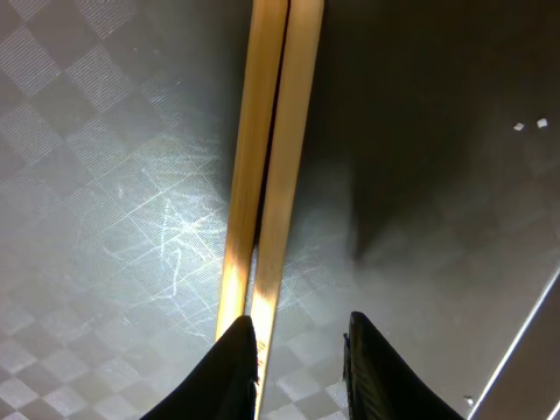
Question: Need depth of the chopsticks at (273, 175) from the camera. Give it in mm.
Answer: 100

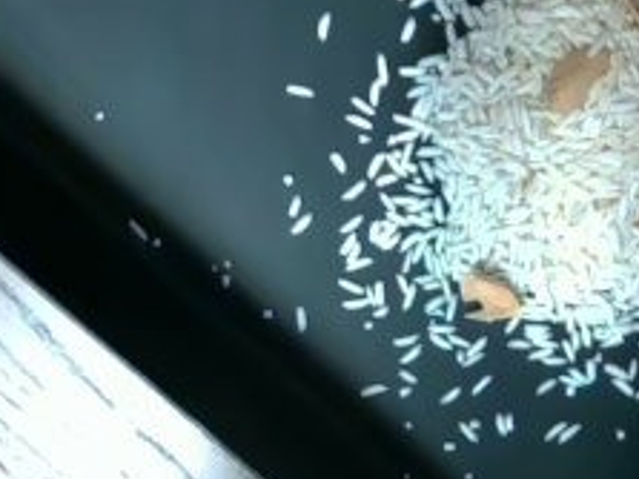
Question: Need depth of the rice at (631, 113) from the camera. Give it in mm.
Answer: 217

